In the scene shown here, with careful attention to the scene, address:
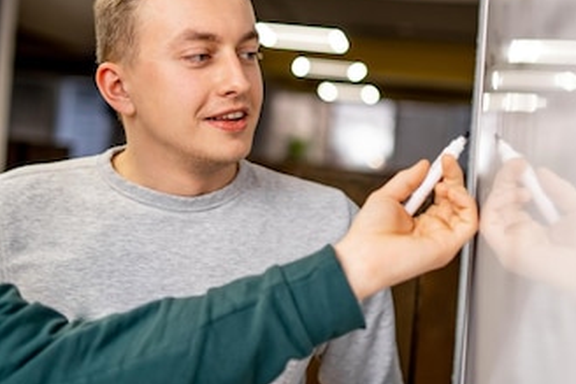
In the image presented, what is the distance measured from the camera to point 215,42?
1253mm

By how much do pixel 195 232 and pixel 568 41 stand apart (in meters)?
0.77

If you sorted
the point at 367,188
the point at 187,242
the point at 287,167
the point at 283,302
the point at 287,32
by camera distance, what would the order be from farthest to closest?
the point at 287,32
the point at 287,167
the point at 367,188
the point at 187,242
the point at 283,302

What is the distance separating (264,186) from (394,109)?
41.0 feet

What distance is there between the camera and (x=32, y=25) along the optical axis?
9.31 metres

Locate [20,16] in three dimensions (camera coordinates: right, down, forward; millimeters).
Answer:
(-2442, -1608, 8849)

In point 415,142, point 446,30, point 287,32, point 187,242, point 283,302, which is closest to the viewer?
point 283,302

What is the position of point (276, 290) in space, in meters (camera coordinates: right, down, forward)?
(-0.01, 0.08, 0.78)

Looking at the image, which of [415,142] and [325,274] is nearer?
[325,274]

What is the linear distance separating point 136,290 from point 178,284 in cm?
5

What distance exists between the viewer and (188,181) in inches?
51.1

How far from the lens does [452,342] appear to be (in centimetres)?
422

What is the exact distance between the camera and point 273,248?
1.30 m

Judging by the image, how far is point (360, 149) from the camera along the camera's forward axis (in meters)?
14.1

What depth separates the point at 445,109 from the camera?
42.5ft

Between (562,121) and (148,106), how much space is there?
773mm

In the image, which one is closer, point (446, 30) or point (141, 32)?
point (141, 32)

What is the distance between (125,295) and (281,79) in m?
12.0

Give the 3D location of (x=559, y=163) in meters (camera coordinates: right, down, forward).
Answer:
(0.17, -0.02, 0.60)

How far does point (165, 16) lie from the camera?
1263 mm

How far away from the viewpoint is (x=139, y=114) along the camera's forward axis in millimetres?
1309

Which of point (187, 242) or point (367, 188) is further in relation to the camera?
point (367, 188)

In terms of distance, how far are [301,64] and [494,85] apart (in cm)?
938
